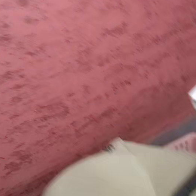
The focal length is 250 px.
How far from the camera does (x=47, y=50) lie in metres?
0.532

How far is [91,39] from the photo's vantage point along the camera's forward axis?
569mm

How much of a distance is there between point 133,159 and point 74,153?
0.404 m

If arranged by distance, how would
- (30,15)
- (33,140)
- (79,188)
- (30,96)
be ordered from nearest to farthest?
(79,188) → (30,15) → (30,96) → (33,140)

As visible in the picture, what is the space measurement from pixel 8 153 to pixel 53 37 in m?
0.272

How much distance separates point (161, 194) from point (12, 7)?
400 millimetres

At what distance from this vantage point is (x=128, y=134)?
0.735 m

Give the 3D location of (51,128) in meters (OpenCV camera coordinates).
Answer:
(-0.113, 0.070, 0.608)

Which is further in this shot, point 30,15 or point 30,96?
point 30,96

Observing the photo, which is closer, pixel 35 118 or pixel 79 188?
pixel 79 188

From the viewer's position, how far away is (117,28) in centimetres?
58.9

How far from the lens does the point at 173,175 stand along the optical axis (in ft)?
0.871

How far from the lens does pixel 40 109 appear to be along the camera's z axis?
0.577m

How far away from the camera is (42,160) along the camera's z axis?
63.0cm

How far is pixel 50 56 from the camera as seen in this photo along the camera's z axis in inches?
21.23

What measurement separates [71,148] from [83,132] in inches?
2.03

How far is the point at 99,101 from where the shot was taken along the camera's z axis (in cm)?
64.2

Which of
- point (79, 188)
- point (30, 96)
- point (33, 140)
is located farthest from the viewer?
point (33, 140)

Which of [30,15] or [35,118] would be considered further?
[35,118]

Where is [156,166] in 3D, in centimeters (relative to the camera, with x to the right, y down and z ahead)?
(6.4, 7.1, 27.8)

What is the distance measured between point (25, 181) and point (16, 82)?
255 millimetres

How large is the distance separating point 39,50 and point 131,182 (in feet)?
1.152

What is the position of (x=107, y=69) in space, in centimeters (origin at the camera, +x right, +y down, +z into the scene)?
(2.2, -6.6, 61.8)
